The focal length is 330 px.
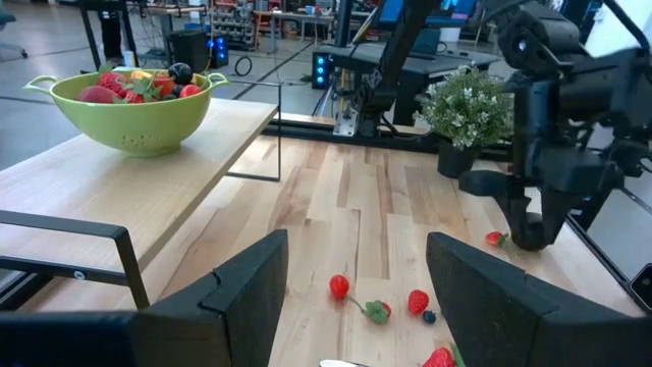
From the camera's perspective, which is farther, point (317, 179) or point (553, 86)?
point (317, 179)

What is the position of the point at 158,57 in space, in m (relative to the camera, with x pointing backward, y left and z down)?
(-3.477, 1.812, -1.370)

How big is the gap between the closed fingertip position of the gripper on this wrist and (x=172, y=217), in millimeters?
218

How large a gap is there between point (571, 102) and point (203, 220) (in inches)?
17.75

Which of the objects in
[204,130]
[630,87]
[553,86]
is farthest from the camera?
[204,130]

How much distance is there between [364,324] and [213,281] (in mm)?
287

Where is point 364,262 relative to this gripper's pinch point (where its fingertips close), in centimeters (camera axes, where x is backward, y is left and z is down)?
(-27.9, -3.1, 7.0)

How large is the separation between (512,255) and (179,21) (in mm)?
4206

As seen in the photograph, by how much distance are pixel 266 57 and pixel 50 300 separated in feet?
12.951

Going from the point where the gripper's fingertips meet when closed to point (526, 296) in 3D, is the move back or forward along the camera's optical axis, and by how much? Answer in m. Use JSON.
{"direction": "back", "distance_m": 0.046}

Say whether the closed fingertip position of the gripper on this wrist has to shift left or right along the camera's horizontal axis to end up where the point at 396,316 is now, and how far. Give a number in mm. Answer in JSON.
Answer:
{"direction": "right", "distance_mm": 59}

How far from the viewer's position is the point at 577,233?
465 mm

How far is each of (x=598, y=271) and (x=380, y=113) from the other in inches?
18.12

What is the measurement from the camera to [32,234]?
224 mm

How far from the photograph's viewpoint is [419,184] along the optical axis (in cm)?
52.9

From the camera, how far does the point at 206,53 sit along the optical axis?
3593 millimetres

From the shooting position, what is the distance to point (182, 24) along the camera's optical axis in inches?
144.52

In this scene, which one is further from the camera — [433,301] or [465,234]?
[465,234]

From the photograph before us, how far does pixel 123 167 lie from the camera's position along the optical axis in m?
0.336

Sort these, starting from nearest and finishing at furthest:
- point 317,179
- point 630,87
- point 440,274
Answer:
point 440,274
point 630,87
point 317,179

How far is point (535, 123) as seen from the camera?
36.9cm

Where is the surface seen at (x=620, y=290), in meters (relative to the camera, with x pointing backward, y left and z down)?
(-0.381, -0.341, 0.121)

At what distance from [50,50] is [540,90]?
440.5cm

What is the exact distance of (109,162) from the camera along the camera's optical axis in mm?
339

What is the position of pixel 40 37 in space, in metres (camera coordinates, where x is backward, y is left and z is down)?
(-3.610, 3.190, -1.650)

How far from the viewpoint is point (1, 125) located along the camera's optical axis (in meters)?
2.240

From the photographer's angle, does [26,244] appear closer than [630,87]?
Yes
